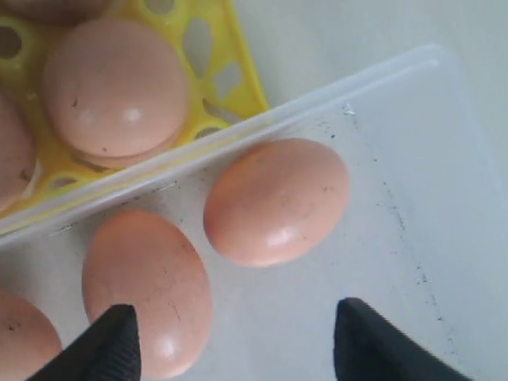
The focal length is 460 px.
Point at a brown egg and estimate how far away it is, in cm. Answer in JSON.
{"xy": [142, 265], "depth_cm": 14.8}
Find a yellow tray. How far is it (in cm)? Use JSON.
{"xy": [203, 30], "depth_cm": 17.0}
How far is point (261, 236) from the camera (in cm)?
15.4
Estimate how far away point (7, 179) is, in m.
0.127
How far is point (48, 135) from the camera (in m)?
0.141
